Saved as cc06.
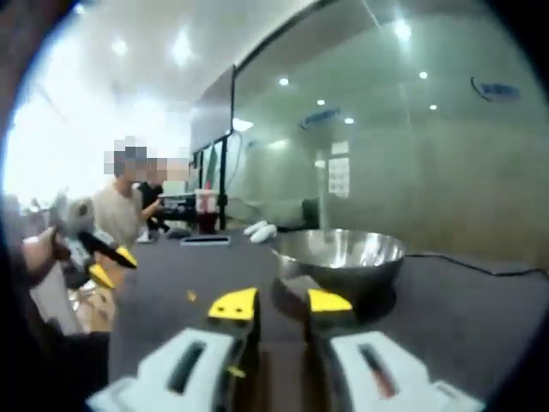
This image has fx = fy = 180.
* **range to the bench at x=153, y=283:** 0.243 metres
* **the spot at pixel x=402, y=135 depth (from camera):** 0.461 metres
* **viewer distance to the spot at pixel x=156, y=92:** 1.753 metres
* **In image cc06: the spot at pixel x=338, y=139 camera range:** 0.676 metres
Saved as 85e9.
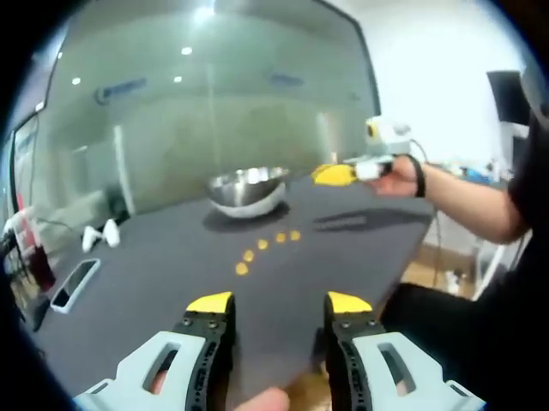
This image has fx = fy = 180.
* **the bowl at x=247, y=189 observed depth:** 0.312 metres
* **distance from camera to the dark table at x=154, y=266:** 0.230 metres
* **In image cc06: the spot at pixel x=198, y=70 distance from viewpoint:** 1.755 metres
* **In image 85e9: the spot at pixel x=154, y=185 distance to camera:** 0.591 metres
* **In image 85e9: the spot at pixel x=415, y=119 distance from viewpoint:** 1.008 metres
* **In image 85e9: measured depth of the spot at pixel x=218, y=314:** 0.076 metres
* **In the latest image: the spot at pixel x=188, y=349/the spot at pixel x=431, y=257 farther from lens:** The spot at pixel x=431, y=257
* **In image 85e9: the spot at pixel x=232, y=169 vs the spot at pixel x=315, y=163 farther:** The spot at pixel x=315, y=163
